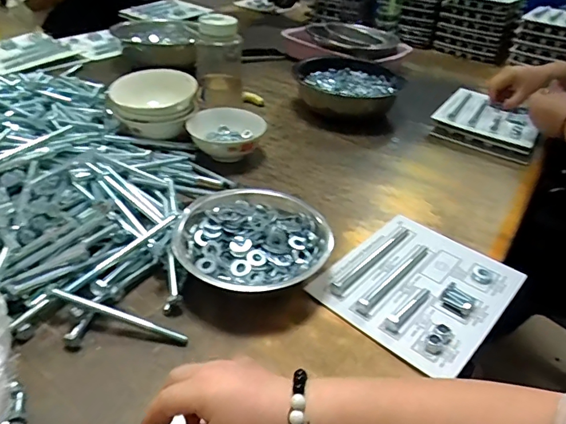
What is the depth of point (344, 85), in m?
0.939
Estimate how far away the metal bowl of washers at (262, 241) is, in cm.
55.2
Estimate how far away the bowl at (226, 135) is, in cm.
77.4
